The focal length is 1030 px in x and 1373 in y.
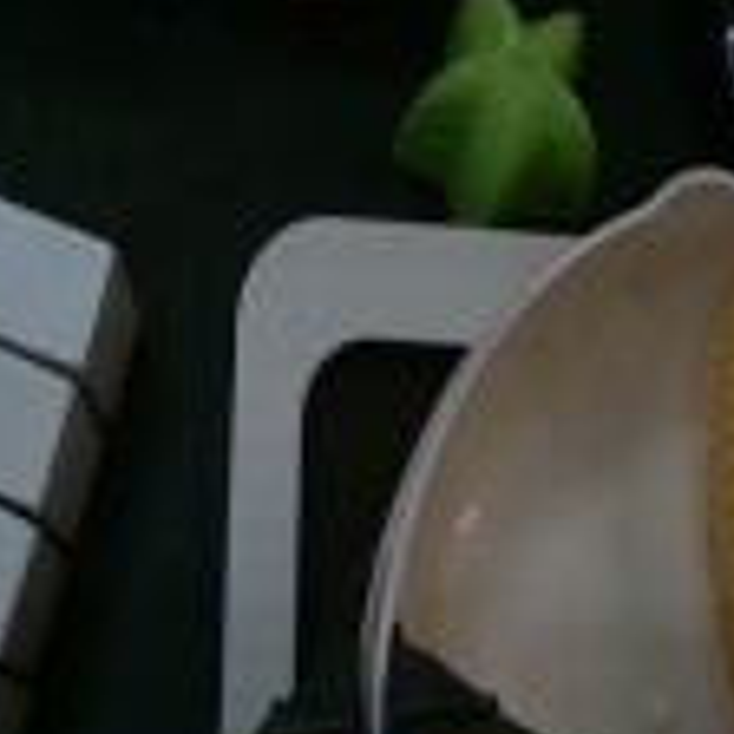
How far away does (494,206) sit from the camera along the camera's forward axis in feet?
0.77

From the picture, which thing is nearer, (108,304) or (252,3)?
(108,304)

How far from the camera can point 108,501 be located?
228 mm

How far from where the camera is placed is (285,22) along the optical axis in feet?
0.85

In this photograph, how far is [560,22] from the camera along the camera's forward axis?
239 millimetres

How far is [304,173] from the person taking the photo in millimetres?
250

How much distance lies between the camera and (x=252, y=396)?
0.674 feet

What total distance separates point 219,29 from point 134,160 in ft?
0.11

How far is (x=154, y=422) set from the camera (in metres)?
0.23

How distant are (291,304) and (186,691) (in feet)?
0.22

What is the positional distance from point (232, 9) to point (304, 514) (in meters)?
0.10

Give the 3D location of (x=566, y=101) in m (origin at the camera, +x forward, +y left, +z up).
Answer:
(0.231, -0.043, 0.043)

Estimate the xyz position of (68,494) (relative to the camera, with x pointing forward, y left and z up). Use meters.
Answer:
(0.212, 0.062, -0.020)

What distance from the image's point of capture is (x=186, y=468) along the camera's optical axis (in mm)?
231

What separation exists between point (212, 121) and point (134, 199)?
24mm

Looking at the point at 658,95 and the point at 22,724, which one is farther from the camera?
the point at 658,95

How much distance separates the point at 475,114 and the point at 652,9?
6.3cm

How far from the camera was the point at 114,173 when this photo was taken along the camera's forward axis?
0.24 m

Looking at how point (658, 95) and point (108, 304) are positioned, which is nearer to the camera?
point (108, 304)

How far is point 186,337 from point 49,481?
0.05 meters

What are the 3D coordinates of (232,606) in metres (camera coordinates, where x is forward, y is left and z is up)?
(0.195, 0.026, -0.035)
